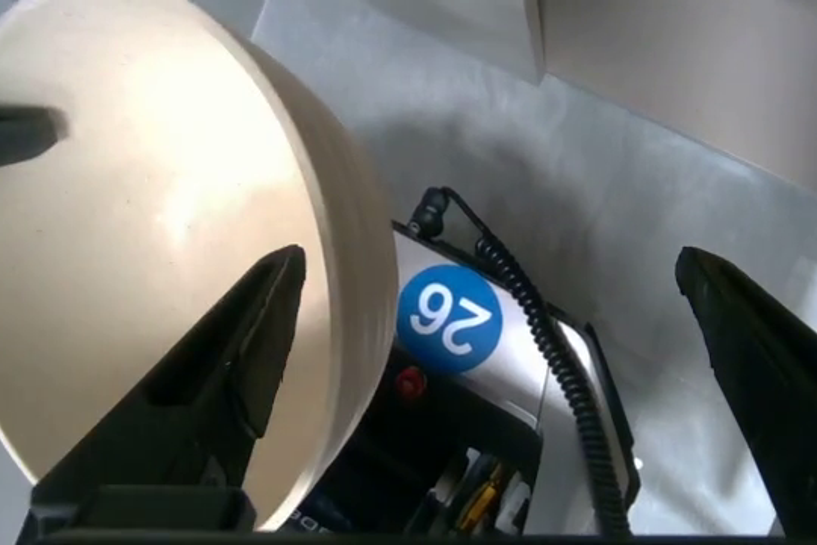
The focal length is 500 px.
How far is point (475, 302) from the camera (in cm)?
44.3
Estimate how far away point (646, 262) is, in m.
0.65
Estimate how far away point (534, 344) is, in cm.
43.2
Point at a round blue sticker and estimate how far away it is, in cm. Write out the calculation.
Location: (448, 318)
Endpoints: (411, 280), (487, 356)
Size in the image = √((487 - 411)² + (356 - 280)²) = 107 px
Actual size ≈ 9.7 cm
Depth = focal length · actual size / size in the image = 500 · 9.7 / 107 = 45.3 cm
